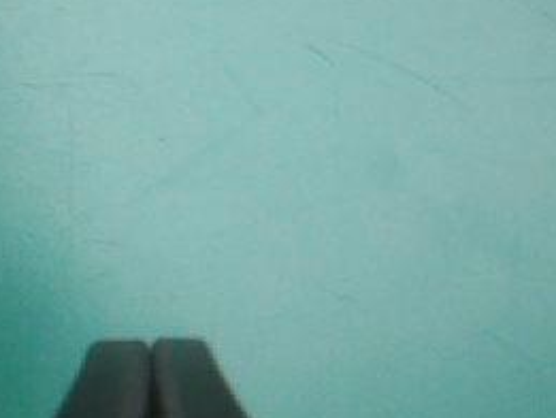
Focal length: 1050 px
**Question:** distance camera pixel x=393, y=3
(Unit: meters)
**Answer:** 0.311 m

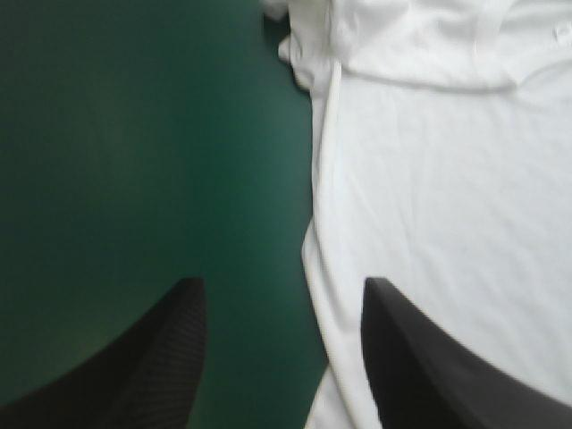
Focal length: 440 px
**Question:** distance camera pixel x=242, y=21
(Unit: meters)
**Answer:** 0.459 m

